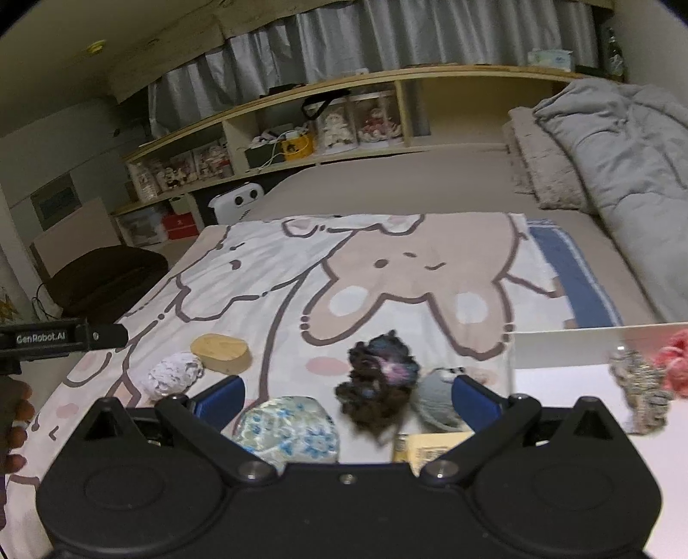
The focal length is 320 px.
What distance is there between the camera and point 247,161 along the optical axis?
1.238 m

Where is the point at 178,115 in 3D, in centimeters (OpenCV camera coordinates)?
(-95.6, -100.1, 135.9)

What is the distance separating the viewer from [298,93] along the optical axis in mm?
965

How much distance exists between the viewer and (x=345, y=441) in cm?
27.4

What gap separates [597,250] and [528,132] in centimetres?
42.1

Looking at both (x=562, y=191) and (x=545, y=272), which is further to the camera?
(x=562, y=191)

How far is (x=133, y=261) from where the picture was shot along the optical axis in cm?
103.7

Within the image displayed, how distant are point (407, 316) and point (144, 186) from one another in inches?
65.75

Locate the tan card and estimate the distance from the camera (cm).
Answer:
(434, 447), 22.9 cm

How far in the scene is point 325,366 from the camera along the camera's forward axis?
13.93 inches

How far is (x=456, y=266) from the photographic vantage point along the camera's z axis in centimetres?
45.6

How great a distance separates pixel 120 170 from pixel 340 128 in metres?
2.034

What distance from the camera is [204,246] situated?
0.666 meters

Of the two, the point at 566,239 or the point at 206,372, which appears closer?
the point at 206,372

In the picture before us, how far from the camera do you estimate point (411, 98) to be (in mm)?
1110

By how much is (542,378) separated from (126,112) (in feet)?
9.891

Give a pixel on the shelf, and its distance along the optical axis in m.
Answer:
[430, 73], 0.826 m

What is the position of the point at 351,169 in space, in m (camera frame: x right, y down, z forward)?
(-0.001, -0.415, 0.980)

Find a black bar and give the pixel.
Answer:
[59, 338]

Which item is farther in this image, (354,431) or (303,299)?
(303,299)
